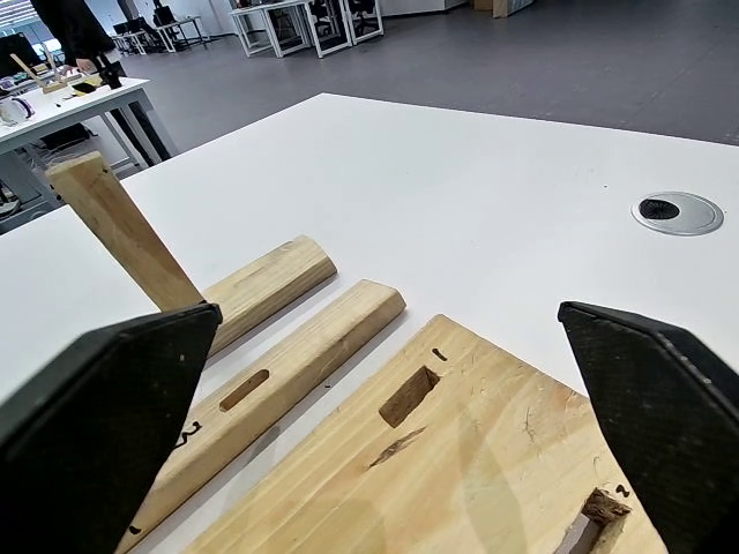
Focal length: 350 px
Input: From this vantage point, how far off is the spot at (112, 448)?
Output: 2.4 in
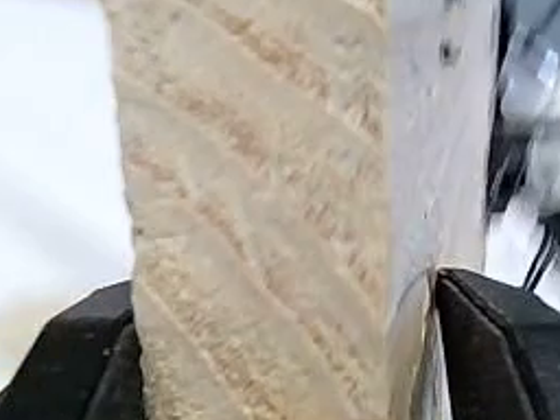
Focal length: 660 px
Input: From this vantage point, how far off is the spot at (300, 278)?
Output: 2.7 in
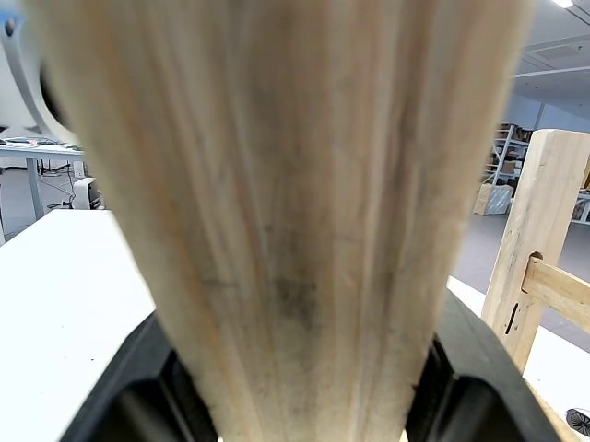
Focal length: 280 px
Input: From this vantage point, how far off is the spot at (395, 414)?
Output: 2.5 in
